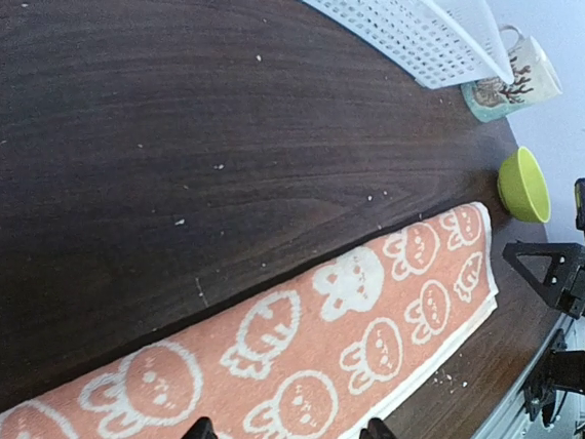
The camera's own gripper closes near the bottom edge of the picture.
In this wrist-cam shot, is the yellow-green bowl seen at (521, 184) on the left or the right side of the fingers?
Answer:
Right
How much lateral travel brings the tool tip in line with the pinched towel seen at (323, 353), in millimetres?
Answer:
Right 23 mm
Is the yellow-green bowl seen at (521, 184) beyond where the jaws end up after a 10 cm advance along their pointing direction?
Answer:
Yes
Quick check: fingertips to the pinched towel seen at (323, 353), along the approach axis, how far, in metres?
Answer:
0.113 m
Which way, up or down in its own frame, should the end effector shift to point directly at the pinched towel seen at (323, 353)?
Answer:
Down
